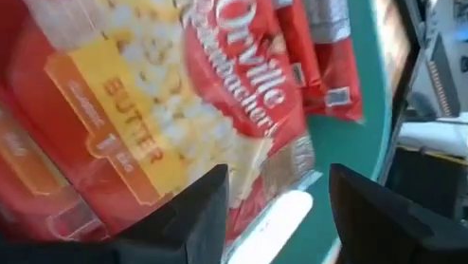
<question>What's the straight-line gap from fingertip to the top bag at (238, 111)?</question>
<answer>About 3.8 cm.</answer>
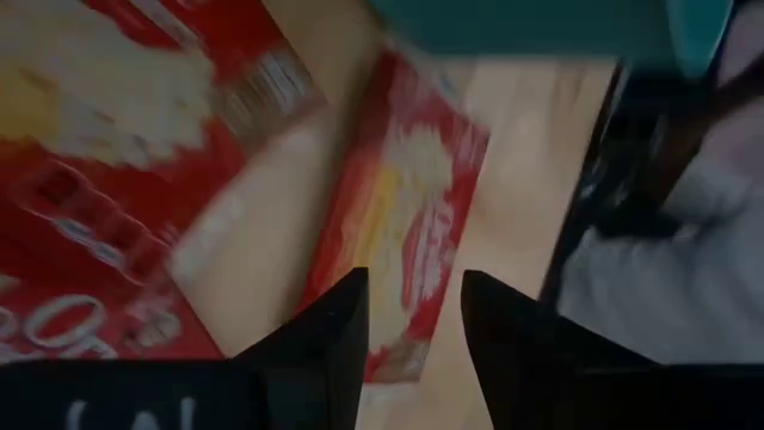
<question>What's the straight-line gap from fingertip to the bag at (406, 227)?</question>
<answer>About 10.2 cm.</answer>
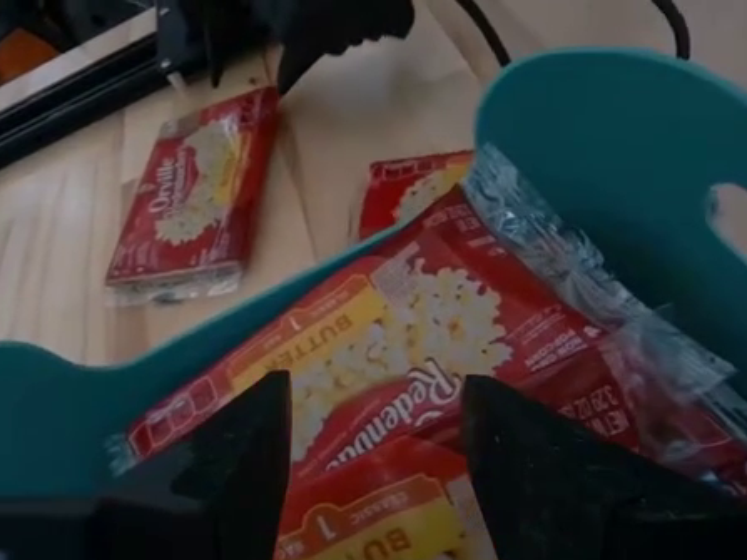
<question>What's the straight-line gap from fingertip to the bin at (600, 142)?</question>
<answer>About 12.5 cm.</answer>
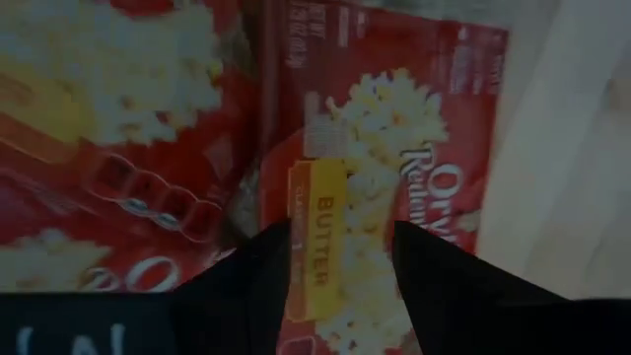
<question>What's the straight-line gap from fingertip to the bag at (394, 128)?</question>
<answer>About 4.7 cm.</answer>
